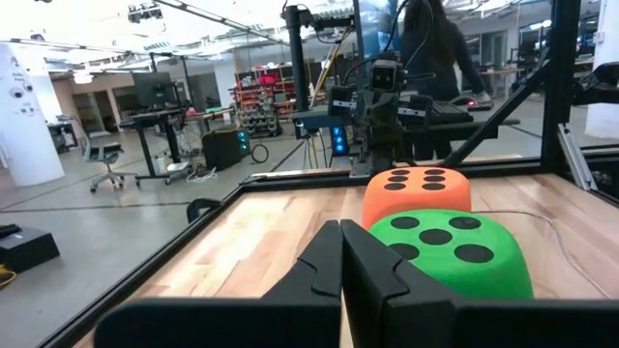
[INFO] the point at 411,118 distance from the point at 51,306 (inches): 104
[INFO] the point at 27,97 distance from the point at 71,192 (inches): 69
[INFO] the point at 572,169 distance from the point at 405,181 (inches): 22
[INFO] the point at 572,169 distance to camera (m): 0.62
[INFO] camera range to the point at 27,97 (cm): 507
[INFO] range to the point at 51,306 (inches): 82
